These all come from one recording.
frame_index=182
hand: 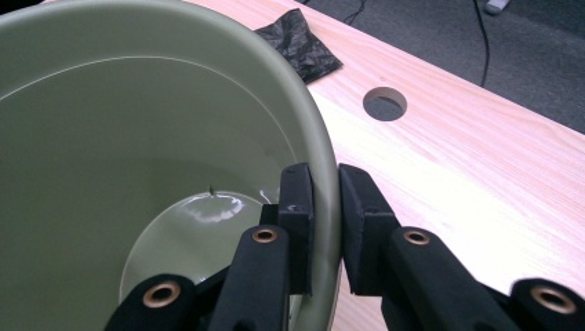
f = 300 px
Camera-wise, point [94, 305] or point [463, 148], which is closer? point [94, 305]
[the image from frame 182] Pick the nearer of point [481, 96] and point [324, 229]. point [324, 229]
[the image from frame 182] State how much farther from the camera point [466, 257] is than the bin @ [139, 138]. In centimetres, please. 6.7
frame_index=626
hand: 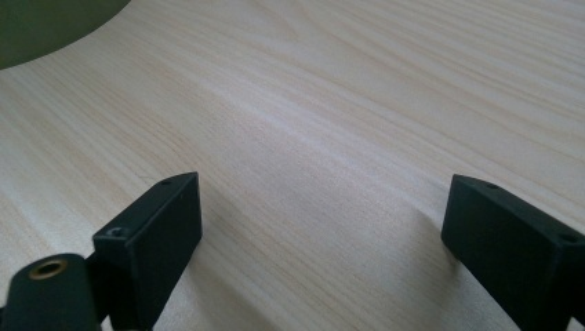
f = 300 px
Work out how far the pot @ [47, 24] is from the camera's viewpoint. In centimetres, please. 14.1
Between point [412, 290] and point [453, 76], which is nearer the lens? point [412, 290]
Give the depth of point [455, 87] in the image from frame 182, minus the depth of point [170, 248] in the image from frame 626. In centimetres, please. 28.1
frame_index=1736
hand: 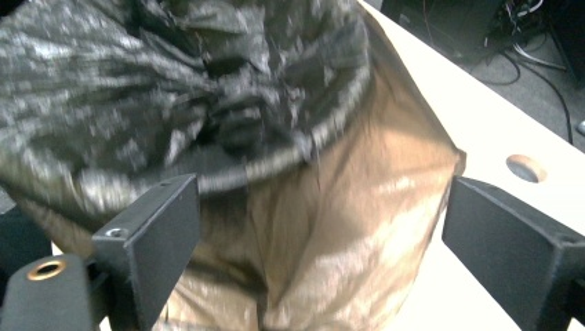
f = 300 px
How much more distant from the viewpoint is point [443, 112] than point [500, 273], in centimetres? 35.4
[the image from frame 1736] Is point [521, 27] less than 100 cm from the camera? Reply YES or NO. NO.
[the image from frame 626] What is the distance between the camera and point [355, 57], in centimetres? 14.6
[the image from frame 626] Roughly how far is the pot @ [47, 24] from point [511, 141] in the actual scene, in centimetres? 21.5
